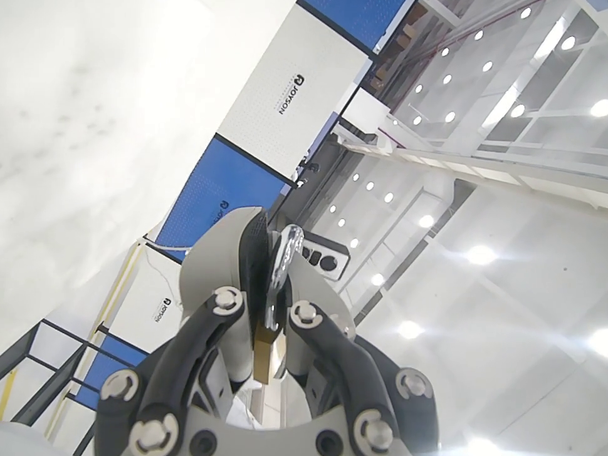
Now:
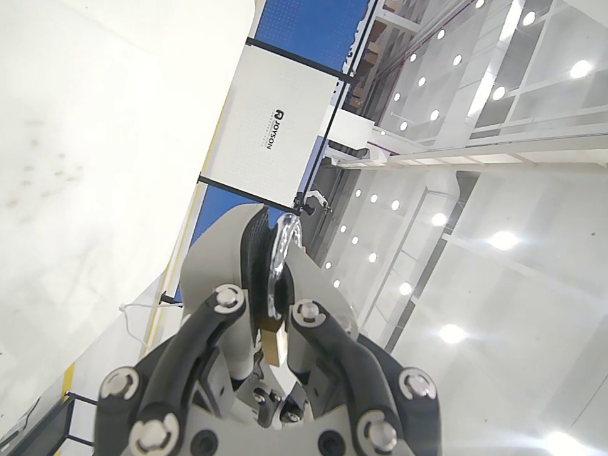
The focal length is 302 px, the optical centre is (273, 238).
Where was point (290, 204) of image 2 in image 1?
[288, 174]
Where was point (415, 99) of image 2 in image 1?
[435, 95]
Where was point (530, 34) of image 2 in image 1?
[564, 60]
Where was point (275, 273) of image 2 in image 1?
moved
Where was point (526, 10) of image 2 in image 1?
[567, 34]
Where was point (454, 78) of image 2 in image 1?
[479, 84]
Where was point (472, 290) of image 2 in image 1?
[439, 294]
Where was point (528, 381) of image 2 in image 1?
[467, 387]
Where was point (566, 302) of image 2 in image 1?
[521, 325]
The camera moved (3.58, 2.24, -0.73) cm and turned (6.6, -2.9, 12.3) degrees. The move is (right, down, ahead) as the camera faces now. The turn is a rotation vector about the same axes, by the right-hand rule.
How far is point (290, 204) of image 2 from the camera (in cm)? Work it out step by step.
Same point in image 1: (288, 174)
Lens distortion: small
Without the rotation = (288, 174) rotated by (-6.6, 2.9, -12.3) degrees = (293, 206)
Shift in x = 293 − 290 = 3 px, too small to triangulate
Estimated depth ≈ 301.0 cm
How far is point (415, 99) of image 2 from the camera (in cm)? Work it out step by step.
Same point in image 1: (435, 95)
Lens distortion: small
Without the rotation = (435, 95) rotated by (-6.6, 2.9, -12.3) degrees = (416, 101)
Shift in y = 101 − 99 = 2 px, too small to triangulate
Estimated depth ≈ 610.0 cm
